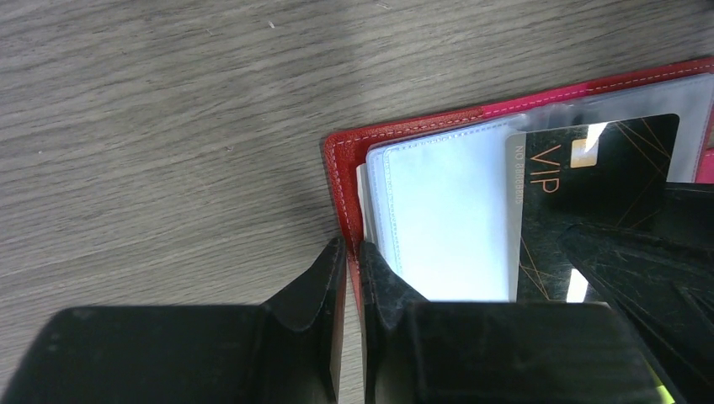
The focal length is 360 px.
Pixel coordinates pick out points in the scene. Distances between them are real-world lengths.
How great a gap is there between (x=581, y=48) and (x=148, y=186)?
162mm

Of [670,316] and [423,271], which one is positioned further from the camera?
[423,271]

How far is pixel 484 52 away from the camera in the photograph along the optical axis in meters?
0.125

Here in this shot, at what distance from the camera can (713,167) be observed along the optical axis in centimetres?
16.1

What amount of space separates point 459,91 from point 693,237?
3.89 inches

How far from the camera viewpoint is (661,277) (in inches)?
4.31

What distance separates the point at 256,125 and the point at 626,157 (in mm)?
129

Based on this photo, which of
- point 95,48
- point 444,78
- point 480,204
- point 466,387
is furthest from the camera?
point 480,204

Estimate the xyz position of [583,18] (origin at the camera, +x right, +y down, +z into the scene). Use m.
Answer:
(0.079, -0.064, 0.125)

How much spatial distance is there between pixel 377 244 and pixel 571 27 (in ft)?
0.346

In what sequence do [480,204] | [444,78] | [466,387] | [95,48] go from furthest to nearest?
[480,204]
[444,78]
[95,48]
[466,387]

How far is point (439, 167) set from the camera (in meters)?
0.139

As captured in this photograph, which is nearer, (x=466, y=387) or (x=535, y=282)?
(x=466, y=387)

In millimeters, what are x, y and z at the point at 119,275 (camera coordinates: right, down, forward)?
(-93, 28, 140)

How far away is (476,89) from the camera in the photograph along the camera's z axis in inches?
5.14

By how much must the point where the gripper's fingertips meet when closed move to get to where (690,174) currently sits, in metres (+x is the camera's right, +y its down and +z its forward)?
(0.148, -0.031, 0.007)

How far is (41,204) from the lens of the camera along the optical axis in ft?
0.403

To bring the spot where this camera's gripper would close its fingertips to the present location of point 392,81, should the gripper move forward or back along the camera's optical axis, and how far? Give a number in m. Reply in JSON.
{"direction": "back", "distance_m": 0.025}

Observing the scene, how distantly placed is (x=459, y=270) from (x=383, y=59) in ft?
0.313

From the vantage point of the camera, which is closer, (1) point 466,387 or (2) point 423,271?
(1) point 466,387

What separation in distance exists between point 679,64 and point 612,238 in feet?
0.250

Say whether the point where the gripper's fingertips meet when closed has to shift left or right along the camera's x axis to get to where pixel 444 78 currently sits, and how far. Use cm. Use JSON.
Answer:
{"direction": "right", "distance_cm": 3.4}

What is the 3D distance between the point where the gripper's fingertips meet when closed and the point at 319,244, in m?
0.012

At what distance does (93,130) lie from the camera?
115 millimetres

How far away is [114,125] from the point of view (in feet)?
0.379

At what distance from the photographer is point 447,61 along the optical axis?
12.4cm

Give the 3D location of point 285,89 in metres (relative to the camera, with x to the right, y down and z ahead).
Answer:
(-0.023, -0.037, 0.119)
